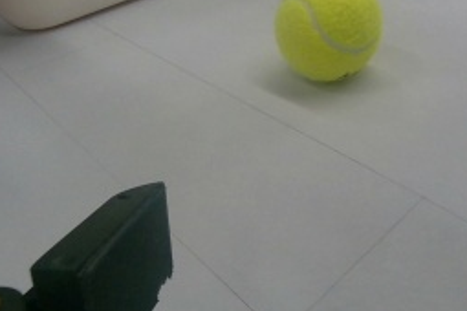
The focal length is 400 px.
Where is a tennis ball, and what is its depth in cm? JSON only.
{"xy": [328, 15], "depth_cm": 22.1}
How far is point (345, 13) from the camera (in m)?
0.22
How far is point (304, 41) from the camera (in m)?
0.23
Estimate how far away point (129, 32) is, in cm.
34.1
